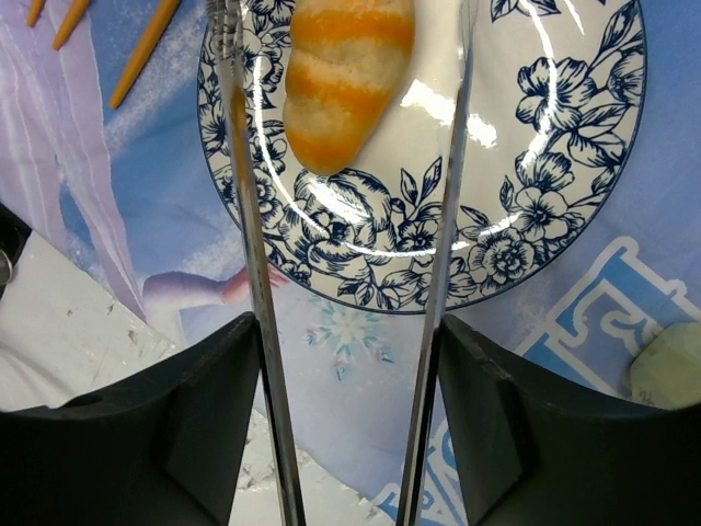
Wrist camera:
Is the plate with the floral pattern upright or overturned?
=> Upright
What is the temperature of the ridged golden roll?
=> Cannot be determined from the photo.
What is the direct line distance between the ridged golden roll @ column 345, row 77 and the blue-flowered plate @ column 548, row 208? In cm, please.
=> approximately 11.7 cm
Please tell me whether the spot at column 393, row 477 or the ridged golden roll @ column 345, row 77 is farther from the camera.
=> the spot at column 393, row 477
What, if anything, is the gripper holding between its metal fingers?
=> Nothing appears to be held.
